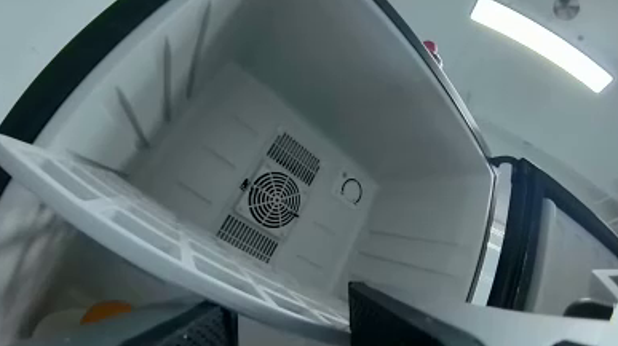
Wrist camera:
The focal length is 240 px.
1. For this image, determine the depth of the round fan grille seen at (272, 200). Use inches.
12.9
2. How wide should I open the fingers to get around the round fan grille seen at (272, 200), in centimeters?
7.8
